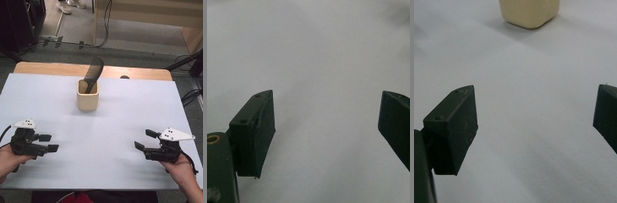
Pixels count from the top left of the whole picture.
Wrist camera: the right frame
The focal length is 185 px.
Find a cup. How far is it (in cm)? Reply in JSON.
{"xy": [530, 13], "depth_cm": 27.9}
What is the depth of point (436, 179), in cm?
15.9
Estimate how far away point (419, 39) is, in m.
0.328
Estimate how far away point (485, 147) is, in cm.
17.4
